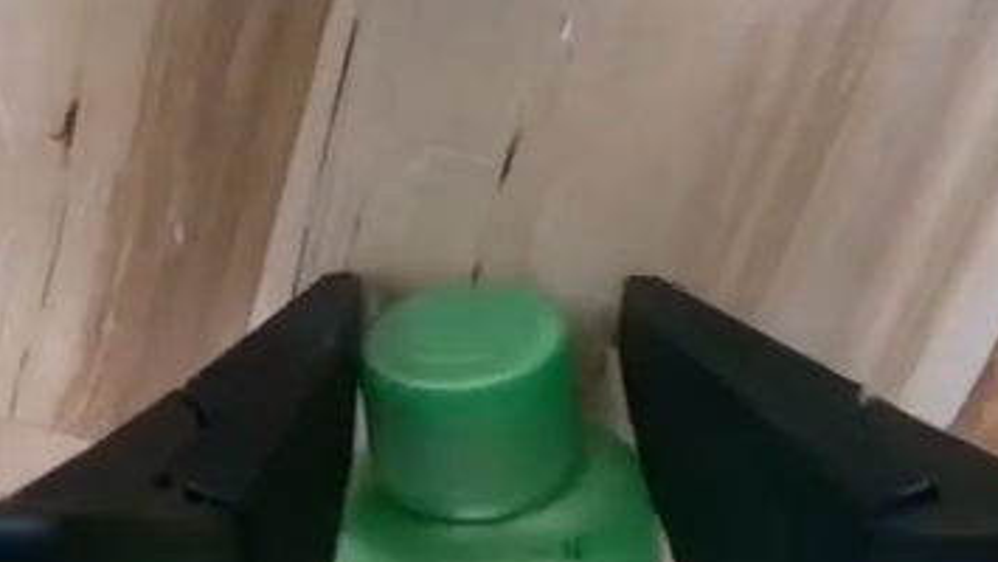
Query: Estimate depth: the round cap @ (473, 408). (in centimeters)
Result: 8.3
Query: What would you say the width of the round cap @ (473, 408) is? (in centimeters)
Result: 2.0
